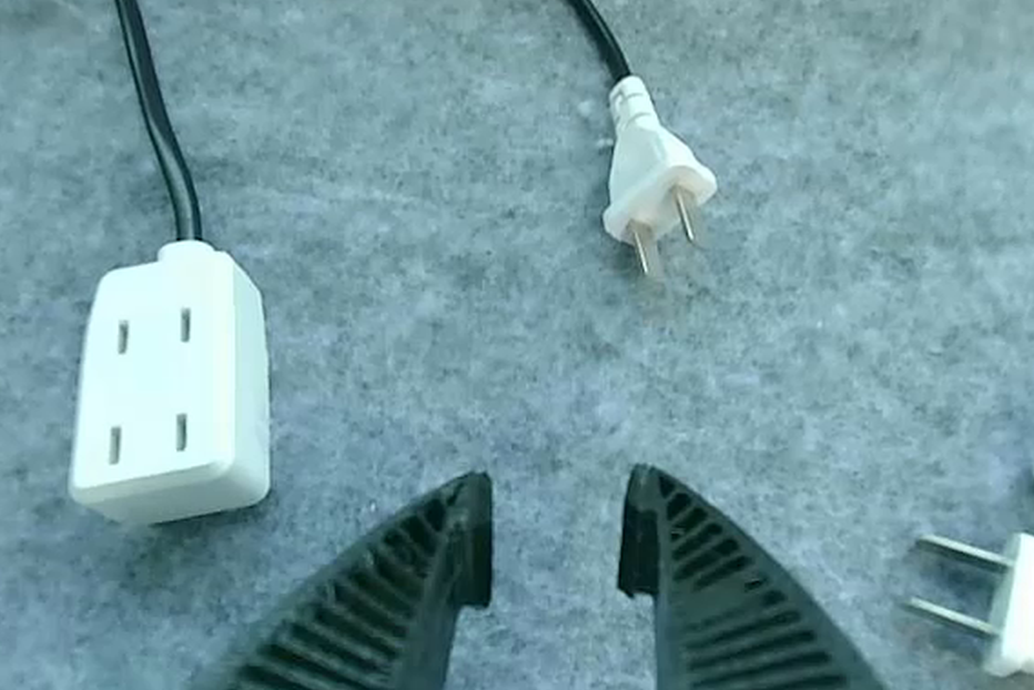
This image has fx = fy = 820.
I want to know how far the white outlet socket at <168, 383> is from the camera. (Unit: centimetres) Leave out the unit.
15.2

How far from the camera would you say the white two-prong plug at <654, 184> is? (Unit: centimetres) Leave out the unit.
17.1

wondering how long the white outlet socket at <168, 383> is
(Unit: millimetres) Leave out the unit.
55

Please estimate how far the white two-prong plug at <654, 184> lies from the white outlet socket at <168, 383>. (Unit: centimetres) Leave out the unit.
10.2

